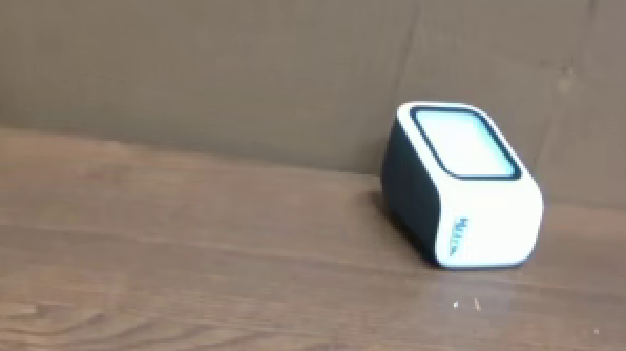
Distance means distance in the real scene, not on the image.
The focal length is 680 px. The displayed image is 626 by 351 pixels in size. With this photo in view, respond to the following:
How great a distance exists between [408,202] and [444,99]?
0.14 meters

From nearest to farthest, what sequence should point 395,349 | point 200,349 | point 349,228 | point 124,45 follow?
point 200,349
point 395,349
point 349,228
point 124,45

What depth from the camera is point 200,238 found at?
1.609 feet

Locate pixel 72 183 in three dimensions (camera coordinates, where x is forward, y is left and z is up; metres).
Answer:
(0.526, 0.193, -0.007)

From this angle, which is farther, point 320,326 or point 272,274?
point 272,274

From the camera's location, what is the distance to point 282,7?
0.59m

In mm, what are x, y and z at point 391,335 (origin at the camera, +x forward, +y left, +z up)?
(438, -47, -100)

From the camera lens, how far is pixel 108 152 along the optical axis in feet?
1.94

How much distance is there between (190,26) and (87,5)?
0.09m

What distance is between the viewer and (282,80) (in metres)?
0.62

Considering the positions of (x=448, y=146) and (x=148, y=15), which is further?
(x=148, y=15)

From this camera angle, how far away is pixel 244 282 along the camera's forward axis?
452 mm

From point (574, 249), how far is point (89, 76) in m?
0.44

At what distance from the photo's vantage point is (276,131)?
64.1 centimetres

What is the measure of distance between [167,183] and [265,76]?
136 millimetres

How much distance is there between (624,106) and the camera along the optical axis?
66.3cm

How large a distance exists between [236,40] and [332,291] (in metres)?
0.25

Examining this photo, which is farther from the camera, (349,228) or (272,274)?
(349,228)

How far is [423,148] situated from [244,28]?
18.8 centimetres

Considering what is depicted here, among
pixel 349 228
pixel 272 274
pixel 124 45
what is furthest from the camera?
pixel 124 45

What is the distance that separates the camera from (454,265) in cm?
52.7

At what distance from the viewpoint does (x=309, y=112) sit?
2.084ft

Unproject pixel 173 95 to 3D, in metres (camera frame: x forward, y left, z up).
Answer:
(0.616, 0.129, 0.073)
